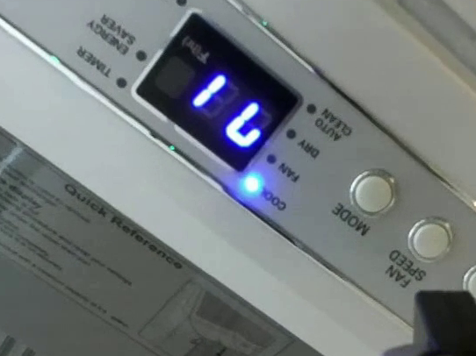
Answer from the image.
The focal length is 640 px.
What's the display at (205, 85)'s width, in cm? 4.0 centimetres
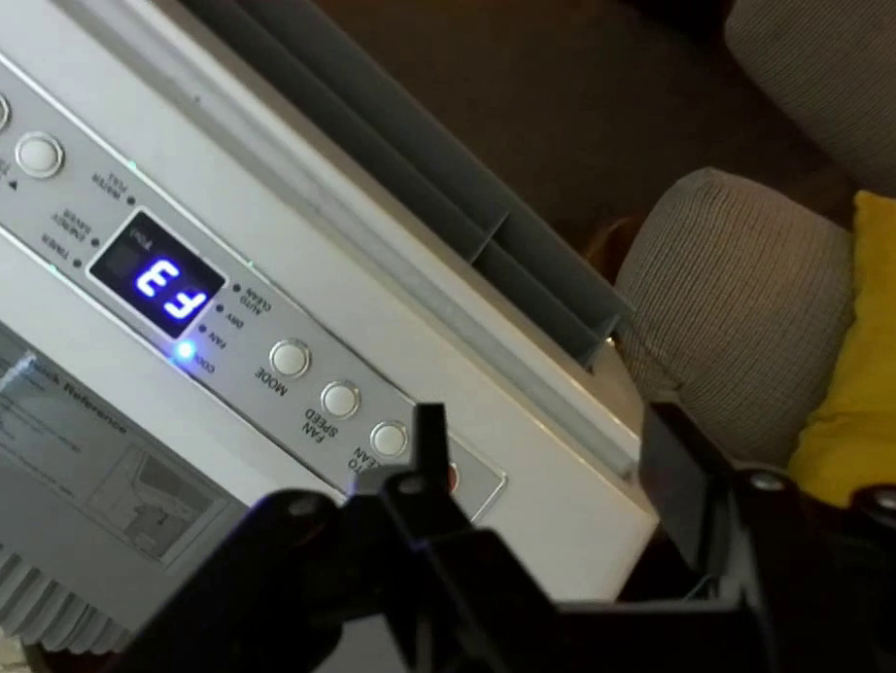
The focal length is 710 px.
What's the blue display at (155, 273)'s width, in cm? 4.0 centimetres
